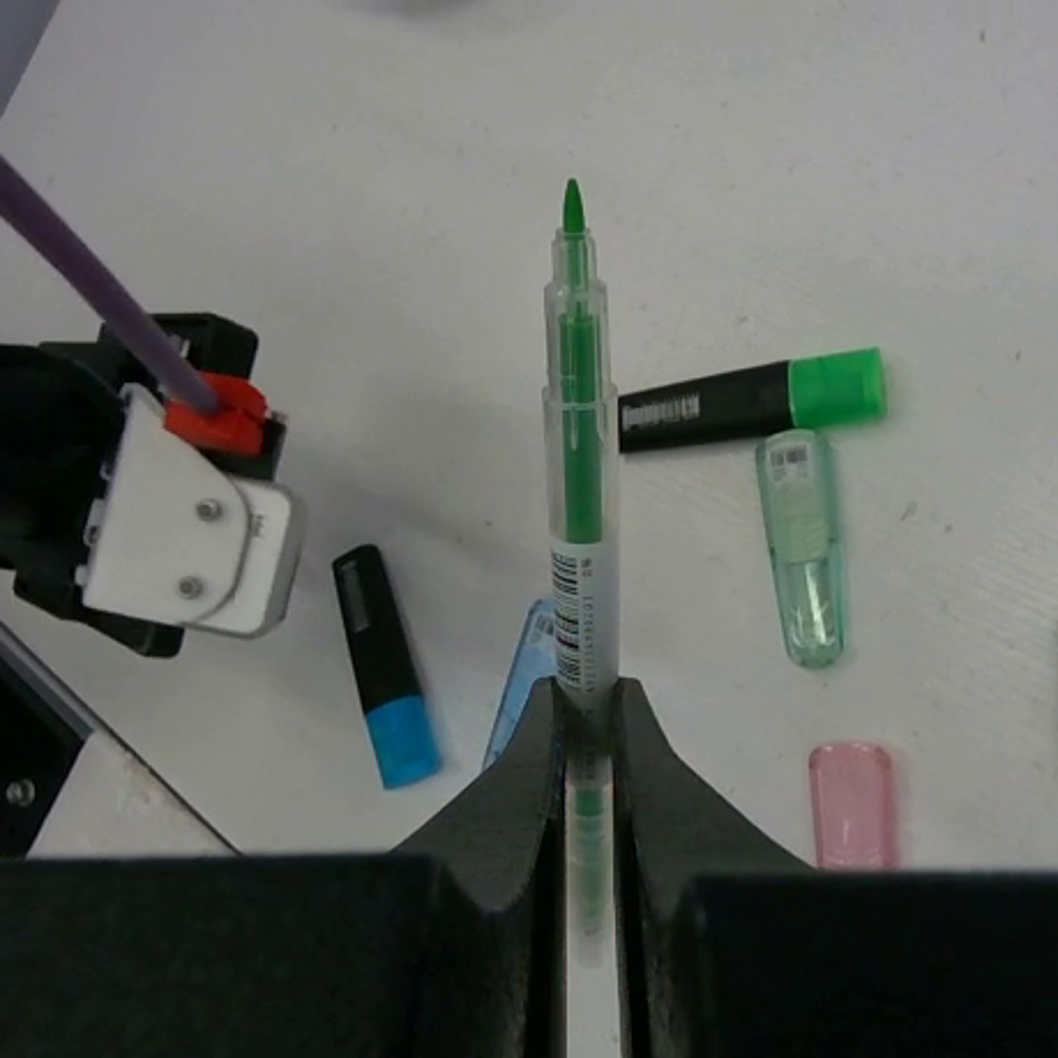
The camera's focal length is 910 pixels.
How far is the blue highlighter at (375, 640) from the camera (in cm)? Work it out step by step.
Actual size ≈ 10.5 cm
Edge pixels: (351, 551), (414, 783)
Apparent size = √((414 − 351)² + (783 − 551)²) = 240 px
Distance = focal length × actual size / apparent size = 910 × 10.5 / 240 = 39.8 cm
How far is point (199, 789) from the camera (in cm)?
42.4
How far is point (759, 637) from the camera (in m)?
0.33
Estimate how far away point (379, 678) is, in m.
0.38
